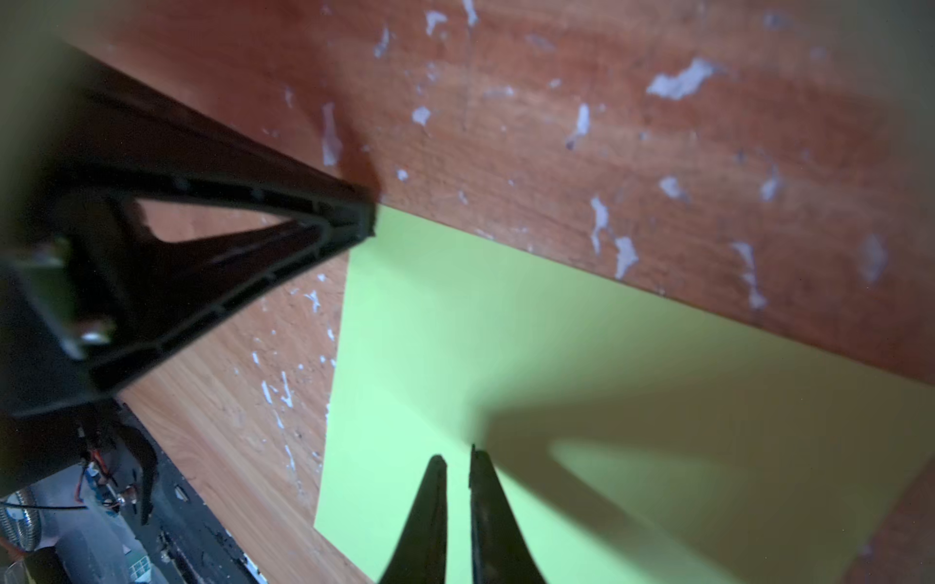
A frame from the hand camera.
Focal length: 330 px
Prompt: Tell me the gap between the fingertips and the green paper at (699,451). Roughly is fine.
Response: 0.06 metres.

